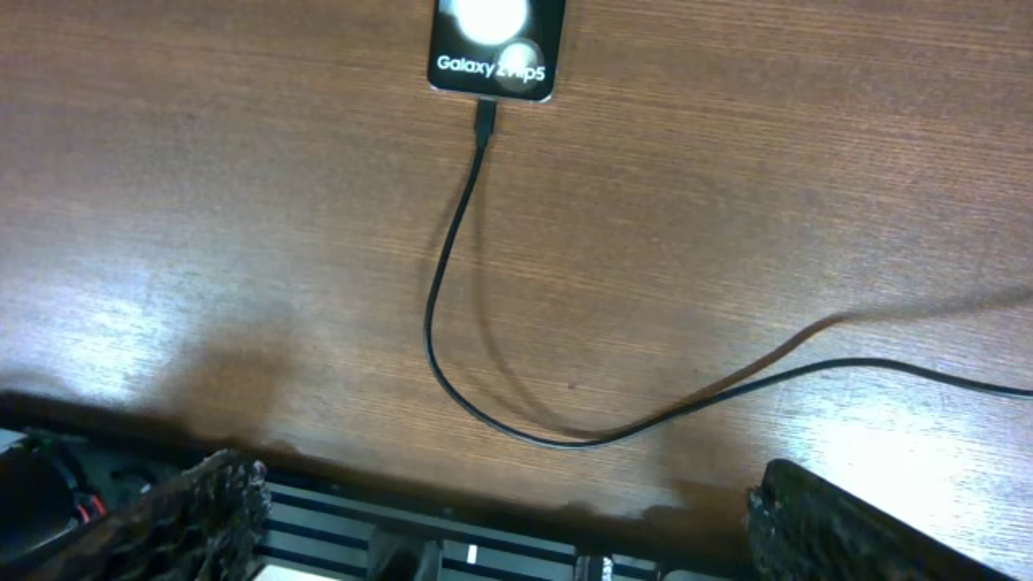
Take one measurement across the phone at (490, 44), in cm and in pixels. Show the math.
Physical span: about 7.1 cm
Edge pixels: (431, 38), (557, 52)
Span in the image = sqrt((557 - 431)^2 + (52 - 38)^2) = 127 px
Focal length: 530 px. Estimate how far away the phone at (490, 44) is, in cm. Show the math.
Depth = focal length * physical span / span in the image = 530 * 7.1 / 127 = 29.6 cm
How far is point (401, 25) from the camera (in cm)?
29.6
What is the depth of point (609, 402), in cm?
31.2
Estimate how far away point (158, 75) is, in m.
0.323
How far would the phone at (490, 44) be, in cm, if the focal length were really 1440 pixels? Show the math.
Depth = focal length * physical span / span in the image = 1440 * 7.1 / 127 = 80.5 cm
